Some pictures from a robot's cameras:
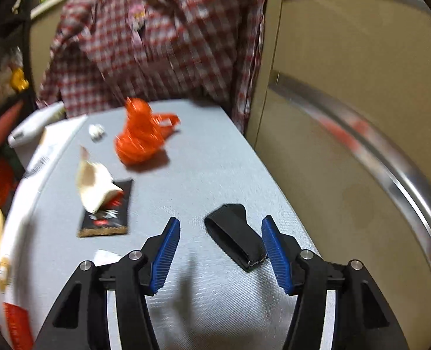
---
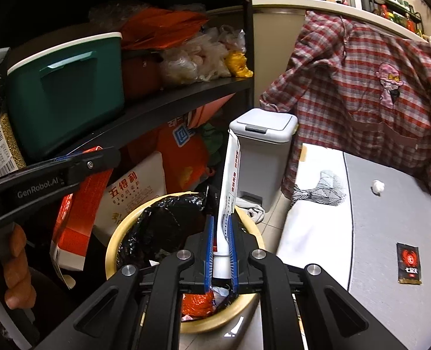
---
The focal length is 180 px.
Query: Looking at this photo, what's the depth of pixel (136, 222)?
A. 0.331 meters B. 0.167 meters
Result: A.
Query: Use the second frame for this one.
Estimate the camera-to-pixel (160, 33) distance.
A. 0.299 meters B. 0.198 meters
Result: A.
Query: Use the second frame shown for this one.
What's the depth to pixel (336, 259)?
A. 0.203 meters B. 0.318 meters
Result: A.
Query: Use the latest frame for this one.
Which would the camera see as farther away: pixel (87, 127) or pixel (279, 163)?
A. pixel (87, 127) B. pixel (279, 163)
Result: B.
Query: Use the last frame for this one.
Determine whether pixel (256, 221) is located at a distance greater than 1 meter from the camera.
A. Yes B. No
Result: B.
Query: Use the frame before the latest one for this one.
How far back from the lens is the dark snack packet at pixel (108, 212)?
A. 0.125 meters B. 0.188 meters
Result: B.
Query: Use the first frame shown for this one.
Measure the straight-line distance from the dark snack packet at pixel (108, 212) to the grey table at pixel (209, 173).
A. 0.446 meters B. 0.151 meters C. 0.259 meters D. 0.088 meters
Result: B.
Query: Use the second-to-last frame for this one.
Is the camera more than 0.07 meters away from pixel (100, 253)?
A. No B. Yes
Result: B.
